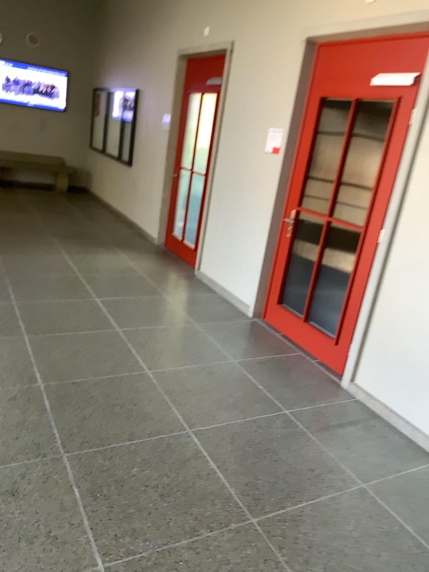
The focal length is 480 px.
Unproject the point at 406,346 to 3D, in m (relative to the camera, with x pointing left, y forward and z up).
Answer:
(-1.23, 3.02, -0.42)

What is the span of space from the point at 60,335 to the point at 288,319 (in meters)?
1.91

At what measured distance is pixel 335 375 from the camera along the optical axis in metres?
3.54

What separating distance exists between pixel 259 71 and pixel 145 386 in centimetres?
308

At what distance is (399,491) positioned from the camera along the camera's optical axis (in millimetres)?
2412

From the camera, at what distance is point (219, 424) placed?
273cm

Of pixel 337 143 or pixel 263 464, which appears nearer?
pixel 263 464

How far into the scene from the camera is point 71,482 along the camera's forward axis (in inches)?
84.0

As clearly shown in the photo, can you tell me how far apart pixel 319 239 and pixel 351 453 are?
171 cm

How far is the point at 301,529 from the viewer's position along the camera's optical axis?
2086mm

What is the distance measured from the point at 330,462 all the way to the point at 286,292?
191 cm

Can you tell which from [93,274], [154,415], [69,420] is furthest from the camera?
[93,274]

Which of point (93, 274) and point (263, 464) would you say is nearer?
point (263, 464)

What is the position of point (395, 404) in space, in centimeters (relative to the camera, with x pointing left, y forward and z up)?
(-118, 307, -81)

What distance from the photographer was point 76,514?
1.98 meters

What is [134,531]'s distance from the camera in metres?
1.95

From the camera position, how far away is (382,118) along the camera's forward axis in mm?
3516

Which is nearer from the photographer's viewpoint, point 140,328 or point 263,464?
point 263,464

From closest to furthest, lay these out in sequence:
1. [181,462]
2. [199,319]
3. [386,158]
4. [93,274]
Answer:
[181,462] < [386,158] < [199,319] < [93,274]

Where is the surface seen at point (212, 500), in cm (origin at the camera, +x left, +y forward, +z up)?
(1, 217, -101)

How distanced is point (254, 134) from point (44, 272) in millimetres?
2417

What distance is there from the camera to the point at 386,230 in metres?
3.13

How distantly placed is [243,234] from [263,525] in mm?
3005
